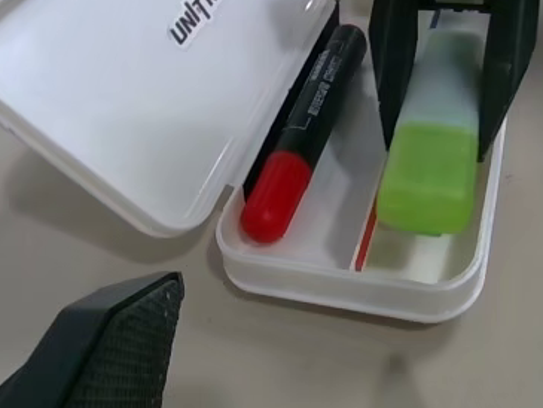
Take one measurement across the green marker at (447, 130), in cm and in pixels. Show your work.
Actual size ~ 2.5 cm
Endpoints: (397, 123), (478, 135)
Apparent size = sqrt((478 - 397)**2 + (135 - 123)**2) = 82 px
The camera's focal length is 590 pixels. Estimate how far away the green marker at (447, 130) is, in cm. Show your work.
Depth = focal length * actual size / apparent size = 590 * 2.5 / 82 = 18.0 cm
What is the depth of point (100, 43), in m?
0.18
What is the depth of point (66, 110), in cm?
17.0
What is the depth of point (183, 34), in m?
0.21
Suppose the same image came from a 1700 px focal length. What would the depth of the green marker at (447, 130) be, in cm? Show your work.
Depth = focal length * actual size / apparent size = 1700 * 2.5 / 82 = 51.8 cm
